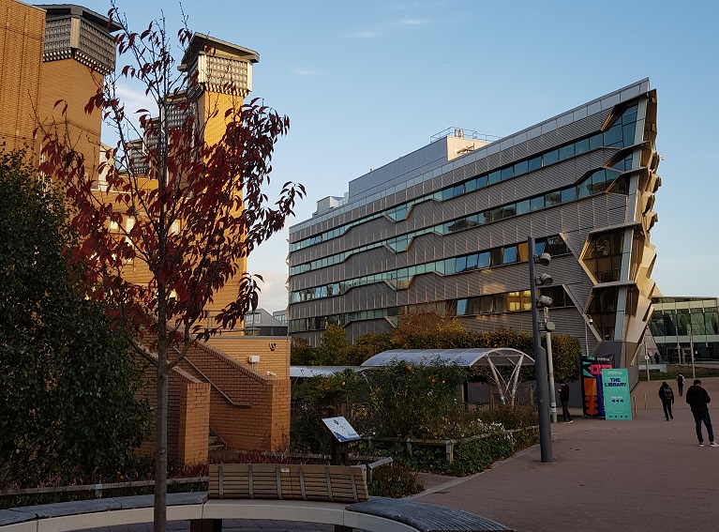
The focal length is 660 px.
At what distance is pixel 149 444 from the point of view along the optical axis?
45.7ft

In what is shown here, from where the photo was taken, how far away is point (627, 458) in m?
14.7

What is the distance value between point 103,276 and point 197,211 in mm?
1006

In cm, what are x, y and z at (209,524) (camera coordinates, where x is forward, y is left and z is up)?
(751, 172, -296)

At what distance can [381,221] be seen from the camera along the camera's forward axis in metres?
63.6

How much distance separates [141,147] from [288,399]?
29.1 ft

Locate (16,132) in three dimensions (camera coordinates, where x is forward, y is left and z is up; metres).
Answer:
(27.83, 14.56, 5.65)

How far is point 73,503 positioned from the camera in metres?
7.43

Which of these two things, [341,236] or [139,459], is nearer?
[139,459]

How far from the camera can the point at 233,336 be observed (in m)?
20.2

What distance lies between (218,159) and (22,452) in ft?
20.9

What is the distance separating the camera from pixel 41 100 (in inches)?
1304

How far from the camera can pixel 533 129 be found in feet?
150

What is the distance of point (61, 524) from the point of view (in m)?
6.82

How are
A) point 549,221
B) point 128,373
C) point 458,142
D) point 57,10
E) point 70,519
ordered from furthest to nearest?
point 458,142, point 549,221, point 57,10, point 128,373, point 70,519

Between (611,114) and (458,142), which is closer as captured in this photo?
(611,114)

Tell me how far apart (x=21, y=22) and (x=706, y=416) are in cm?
3008

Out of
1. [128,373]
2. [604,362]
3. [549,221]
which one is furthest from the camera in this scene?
[549,221]

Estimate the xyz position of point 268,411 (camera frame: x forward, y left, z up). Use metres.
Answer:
(15.27, 2.12, -3.38)

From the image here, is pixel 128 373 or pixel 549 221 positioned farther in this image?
pixel 549 221

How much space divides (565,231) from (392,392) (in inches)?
1228

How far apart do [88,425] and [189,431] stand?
3.14 m

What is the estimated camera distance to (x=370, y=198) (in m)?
65.9
